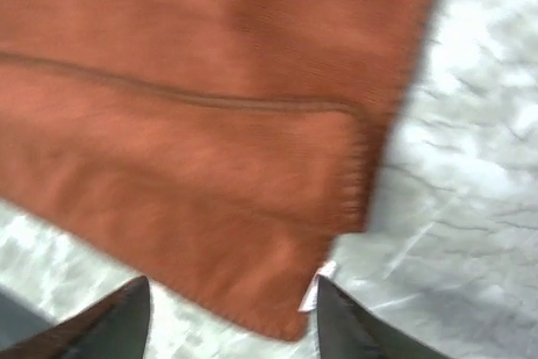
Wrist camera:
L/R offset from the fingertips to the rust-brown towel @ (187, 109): left by 2.2 cm
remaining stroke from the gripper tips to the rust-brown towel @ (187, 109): 9.1 cm
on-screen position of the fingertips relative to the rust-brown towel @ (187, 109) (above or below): below
